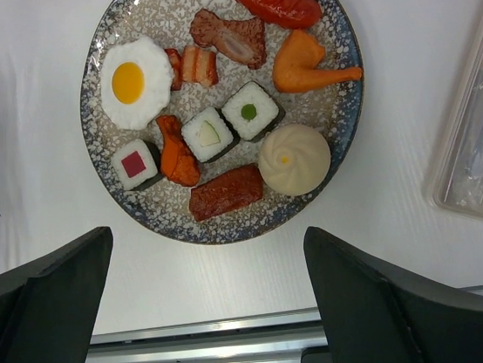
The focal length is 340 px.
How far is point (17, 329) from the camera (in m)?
0.079
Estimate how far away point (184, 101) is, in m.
0.334
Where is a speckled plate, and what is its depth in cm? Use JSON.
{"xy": [158, 8], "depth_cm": 33.4}
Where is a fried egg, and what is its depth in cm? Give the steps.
Pixel: (136, 70)
Endpoints: (136, 40), (136, 129)
Apparent size = 129 - 40 = 89 px
Real size ~ 8.4 cm
Depth = focal length * real size / apparent size = 340 * 8.4 / 89 = 32.1 cm
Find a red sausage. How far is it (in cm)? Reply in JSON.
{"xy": [286, 8], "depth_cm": 27.2}
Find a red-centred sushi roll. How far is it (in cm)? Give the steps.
Pixel: (136, 161)
Endpoints: (118, 175), (160, 154)
Apparent size = sqrt((160 - 118)**2 + (175 - 154)**2) = 47 px
Real size ~ 4.6 cm
Depth = focal length * real size / apparent size = 340 * 4.6 / 47 = 33.3 cm
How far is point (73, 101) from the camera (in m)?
0.384
